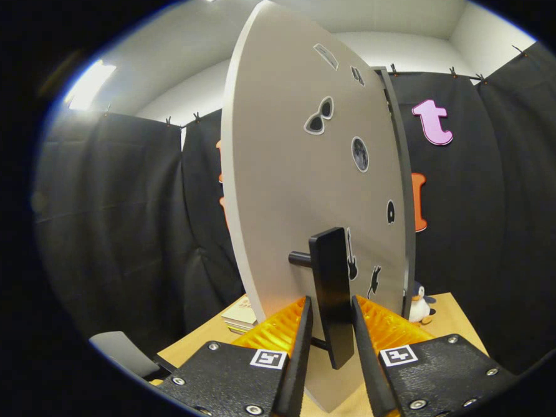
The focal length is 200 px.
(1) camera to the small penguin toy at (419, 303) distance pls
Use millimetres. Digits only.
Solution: 507
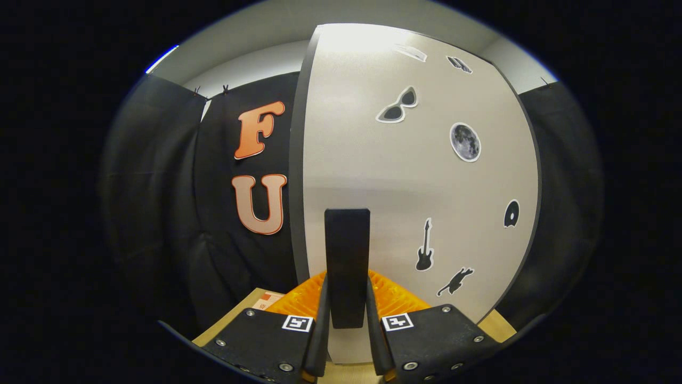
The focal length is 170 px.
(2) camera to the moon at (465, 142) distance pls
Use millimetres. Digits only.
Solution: 139
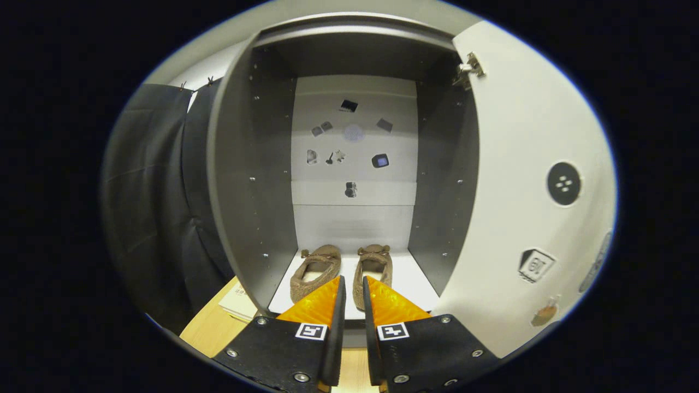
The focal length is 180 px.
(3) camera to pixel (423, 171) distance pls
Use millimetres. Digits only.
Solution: 430
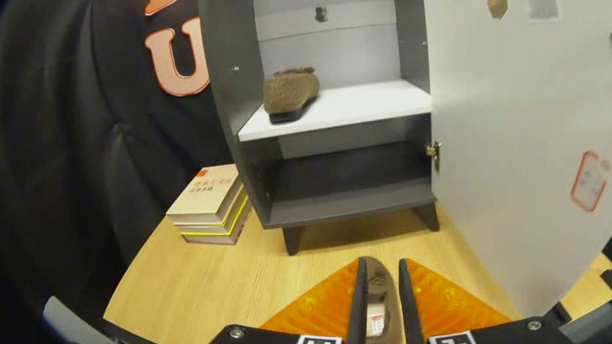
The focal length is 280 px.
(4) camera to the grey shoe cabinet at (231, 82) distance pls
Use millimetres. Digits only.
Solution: 442
